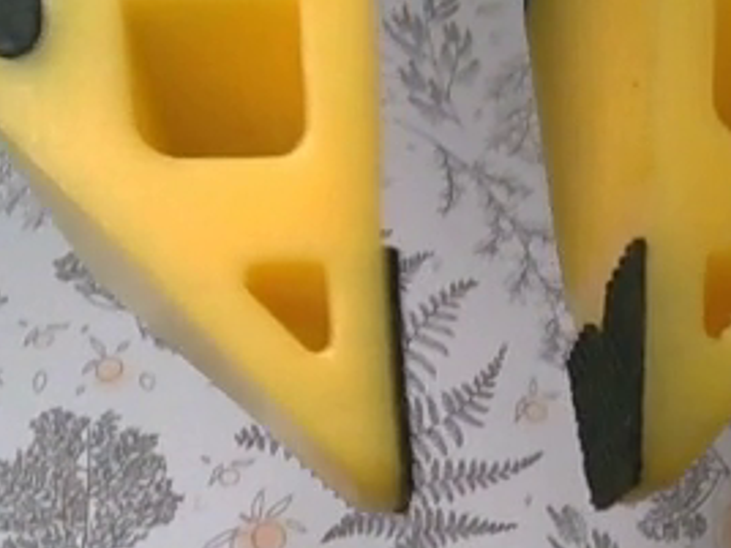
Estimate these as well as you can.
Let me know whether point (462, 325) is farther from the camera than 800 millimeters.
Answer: no
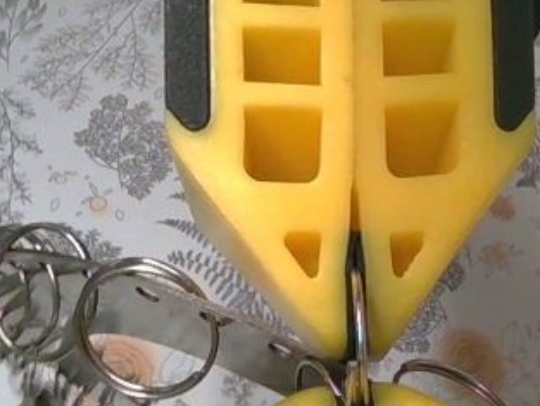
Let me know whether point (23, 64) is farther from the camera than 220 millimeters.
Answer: yes
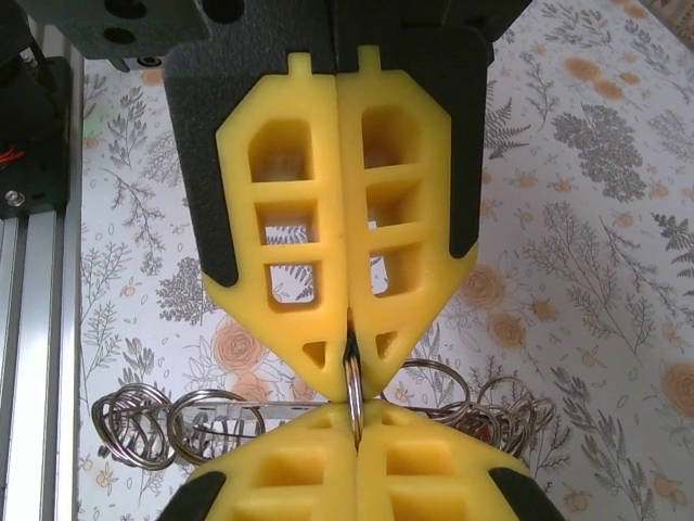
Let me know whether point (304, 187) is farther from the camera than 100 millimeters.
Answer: no
